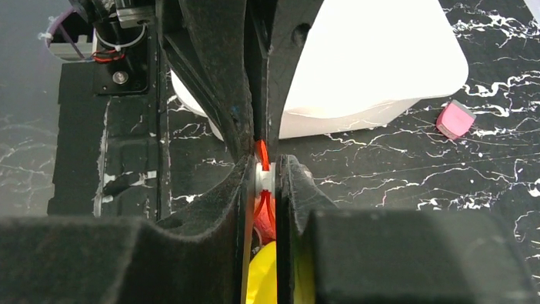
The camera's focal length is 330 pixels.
From the image, the width of the small pink block is estimated at 4.5 cm.
In this image, the depth of the small pink block is roughly 49.0 cm.
